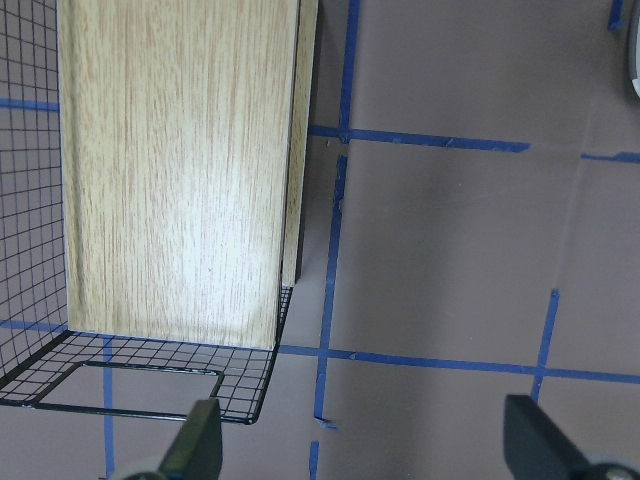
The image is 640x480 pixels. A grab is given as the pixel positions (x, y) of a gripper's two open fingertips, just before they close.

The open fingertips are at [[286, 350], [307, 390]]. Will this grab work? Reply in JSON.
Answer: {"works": false, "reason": "misses"}

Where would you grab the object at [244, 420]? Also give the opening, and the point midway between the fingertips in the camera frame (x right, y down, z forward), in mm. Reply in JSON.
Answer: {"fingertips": [[243, 376], [261, 413]], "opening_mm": 32, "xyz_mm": [-52, 114, 339]}

